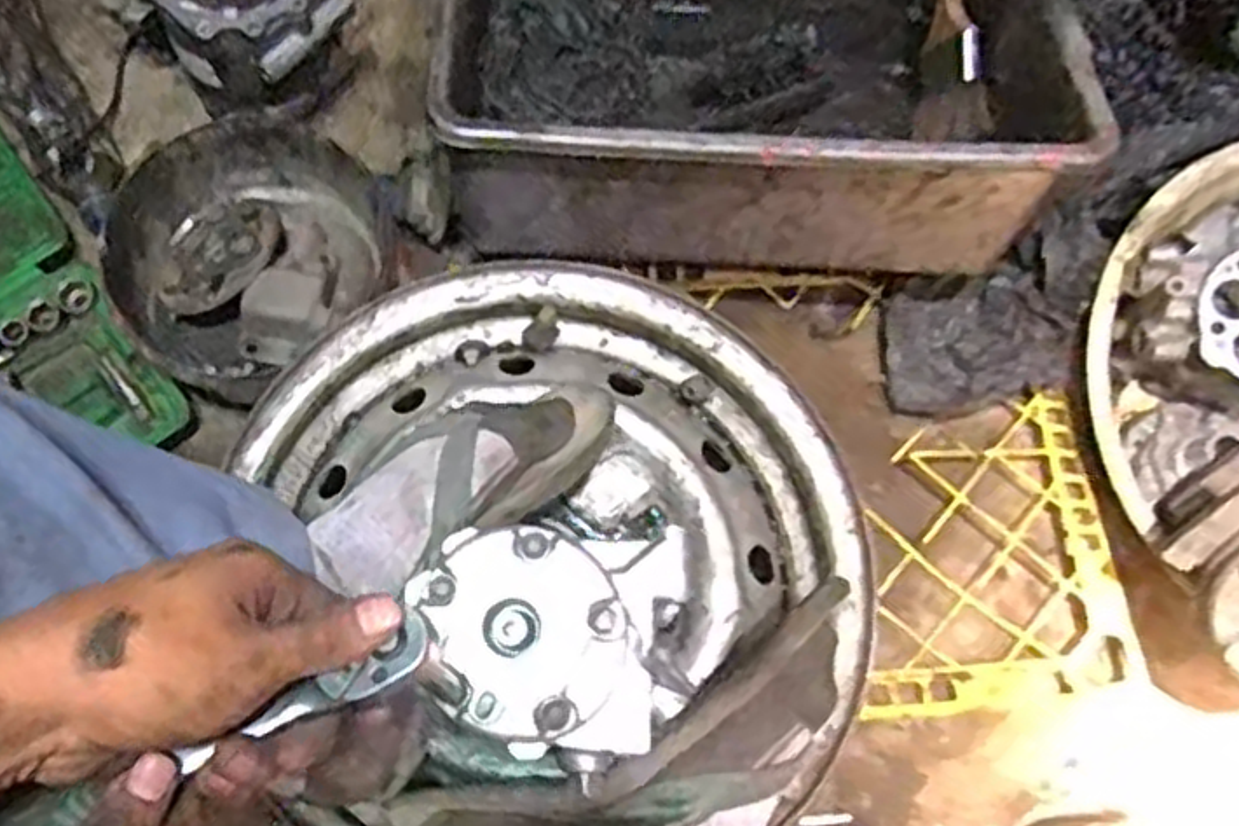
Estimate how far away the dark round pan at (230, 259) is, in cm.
78.7
